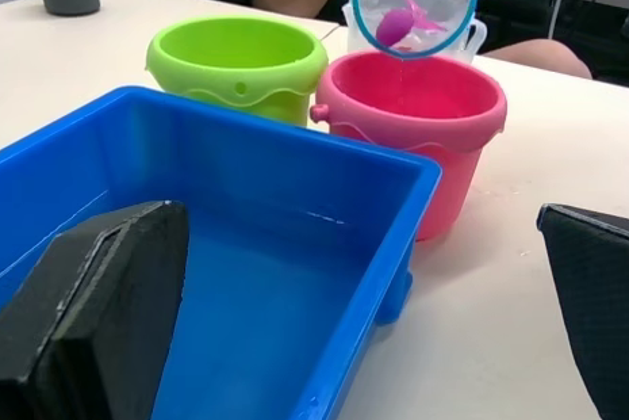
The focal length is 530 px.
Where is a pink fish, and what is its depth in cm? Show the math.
Pixel: (398, 21)
Endpoints: (389, 46), (423, 11)
Size in the image = sqrt((423 - 389)^2 + (46 - 11)^2) = 49 px
Actual size ≈ 3.0 cm
Depth = focal length * actual size / size in the image = 530 * 3.0 / 49 = 32.4 cm
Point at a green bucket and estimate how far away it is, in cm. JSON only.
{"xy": [238, 79], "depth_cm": 33.1}
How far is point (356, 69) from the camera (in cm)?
36.2
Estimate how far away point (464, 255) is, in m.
0.357
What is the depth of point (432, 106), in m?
0.386
